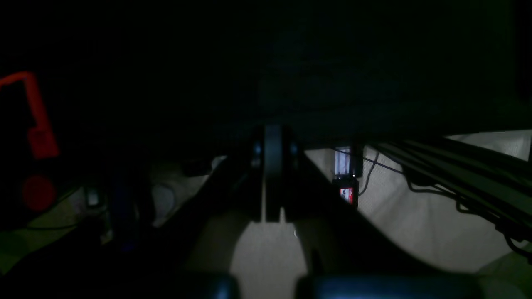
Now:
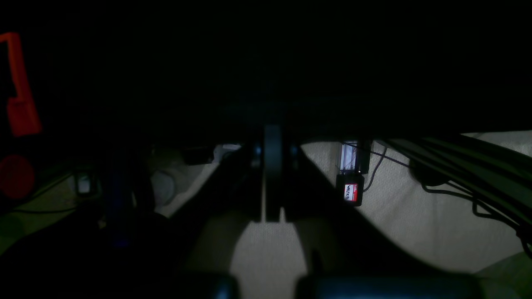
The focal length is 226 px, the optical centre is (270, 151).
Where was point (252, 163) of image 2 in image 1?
on the gripper
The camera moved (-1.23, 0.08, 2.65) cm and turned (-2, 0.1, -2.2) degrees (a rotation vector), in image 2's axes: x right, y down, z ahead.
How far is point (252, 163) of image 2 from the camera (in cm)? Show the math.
In image 1: it moves with the camera, so can't triangulate
Depth by eye ≈ 8.6 cm
